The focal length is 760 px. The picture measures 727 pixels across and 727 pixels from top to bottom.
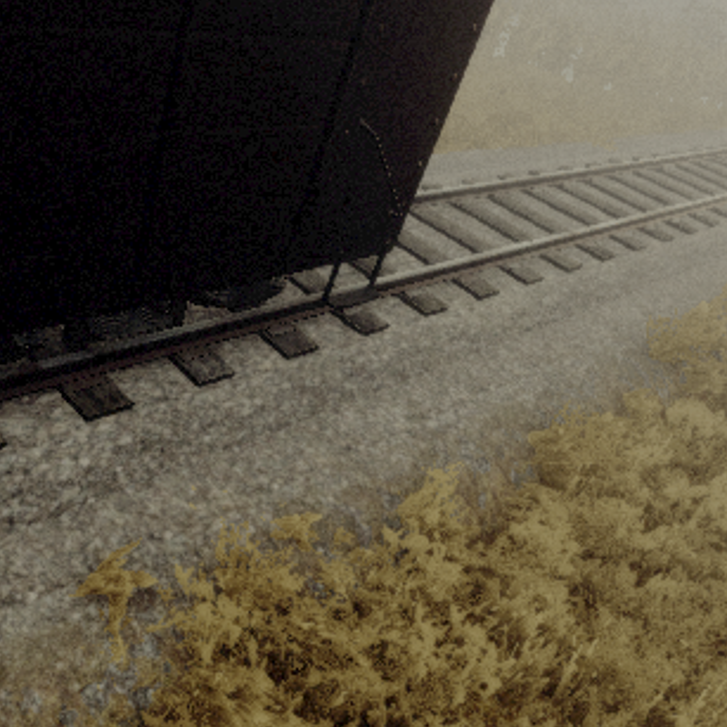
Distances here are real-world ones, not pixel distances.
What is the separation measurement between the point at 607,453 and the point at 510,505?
1.02 meters

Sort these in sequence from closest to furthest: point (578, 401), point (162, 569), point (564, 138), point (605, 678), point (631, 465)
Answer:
point (162, 569) < point (605, 678) < point (631, 465) < point (578, 401) < point (564, 138)

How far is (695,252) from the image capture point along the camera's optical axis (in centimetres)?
1325

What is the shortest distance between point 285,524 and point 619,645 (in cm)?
233

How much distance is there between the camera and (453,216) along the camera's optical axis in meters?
11.1

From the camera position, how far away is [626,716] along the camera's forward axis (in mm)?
5433

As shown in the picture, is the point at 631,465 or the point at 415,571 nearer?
the point at 415,571

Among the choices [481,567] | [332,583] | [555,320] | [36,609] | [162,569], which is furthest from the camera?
[555,320]

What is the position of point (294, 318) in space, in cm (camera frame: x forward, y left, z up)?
(726, 71, 42)

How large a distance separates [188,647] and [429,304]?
4964 millimetres

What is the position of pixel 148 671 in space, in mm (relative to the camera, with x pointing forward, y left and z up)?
(4248, 1271, -1801)

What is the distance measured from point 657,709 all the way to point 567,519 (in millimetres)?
1415

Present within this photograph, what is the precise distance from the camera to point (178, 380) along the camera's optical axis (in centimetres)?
601

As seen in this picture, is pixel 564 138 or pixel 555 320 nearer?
pixel 555 320

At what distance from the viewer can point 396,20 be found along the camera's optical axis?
4873 millimetres

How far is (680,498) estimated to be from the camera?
7.52m

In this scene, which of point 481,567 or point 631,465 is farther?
point 631,465

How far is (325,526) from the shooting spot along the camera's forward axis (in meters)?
5.60

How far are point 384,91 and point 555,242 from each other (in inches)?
249

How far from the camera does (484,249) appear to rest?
1027cm

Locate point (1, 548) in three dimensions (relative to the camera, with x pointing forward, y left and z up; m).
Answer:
(4.31, 2.23, -1.15)

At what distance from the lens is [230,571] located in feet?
14.8

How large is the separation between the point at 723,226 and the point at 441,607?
11.7 m
